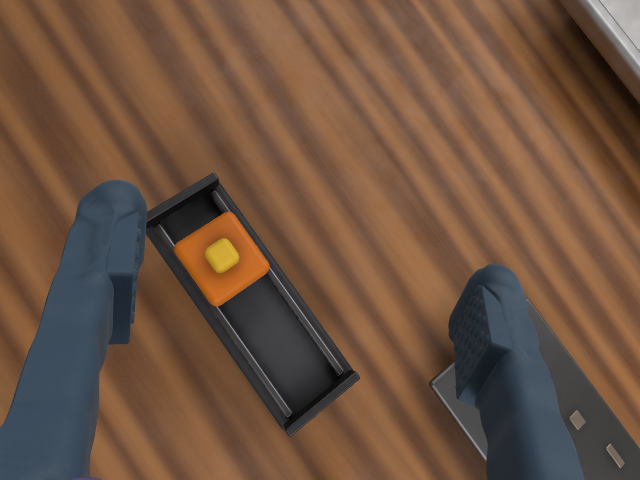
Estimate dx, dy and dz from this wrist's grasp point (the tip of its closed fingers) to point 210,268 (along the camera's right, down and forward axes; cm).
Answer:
(-8.3, 1.5, 19.4)

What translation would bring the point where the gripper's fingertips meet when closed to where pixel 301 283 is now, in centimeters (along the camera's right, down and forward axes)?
(-1.6, 3.7, 29.3)

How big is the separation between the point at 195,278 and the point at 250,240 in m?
0.05

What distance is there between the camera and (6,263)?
0.38 metres

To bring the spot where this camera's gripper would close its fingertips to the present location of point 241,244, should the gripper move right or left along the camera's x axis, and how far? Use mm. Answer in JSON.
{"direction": "left", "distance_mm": 60}

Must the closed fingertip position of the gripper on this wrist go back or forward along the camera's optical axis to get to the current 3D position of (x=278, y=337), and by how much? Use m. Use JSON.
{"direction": "forward", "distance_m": 0.235}

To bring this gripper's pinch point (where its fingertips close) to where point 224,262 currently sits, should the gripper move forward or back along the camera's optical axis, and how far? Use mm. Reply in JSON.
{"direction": "forward", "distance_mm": 186}

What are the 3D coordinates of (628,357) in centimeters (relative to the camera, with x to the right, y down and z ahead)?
(35.4, 13.5, 48.4)

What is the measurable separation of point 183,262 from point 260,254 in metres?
0.06

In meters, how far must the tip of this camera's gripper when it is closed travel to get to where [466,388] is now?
0.06

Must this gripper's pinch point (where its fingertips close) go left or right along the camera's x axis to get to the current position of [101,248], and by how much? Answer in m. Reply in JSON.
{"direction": "left", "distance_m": 0.047}

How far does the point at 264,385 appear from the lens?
35.4 cm

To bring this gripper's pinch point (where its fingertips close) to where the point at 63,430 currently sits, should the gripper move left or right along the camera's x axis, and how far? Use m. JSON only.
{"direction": "left", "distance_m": 0.034}

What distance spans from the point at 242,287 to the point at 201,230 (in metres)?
0.06

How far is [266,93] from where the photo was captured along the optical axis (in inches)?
18.19

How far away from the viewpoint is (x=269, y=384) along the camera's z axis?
354 millimetres

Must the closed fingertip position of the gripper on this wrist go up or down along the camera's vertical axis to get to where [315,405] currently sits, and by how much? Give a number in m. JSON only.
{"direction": "down", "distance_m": 0.129}

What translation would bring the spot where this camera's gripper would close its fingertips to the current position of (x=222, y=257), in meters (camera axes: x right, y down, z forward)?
(-0.072, 0.006, 0.186)

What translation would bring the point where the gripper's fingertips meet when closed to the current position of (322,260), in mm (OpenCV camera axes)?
(5, 14, 302)

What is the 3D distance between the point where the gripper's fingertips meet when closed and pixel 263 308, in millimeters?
248
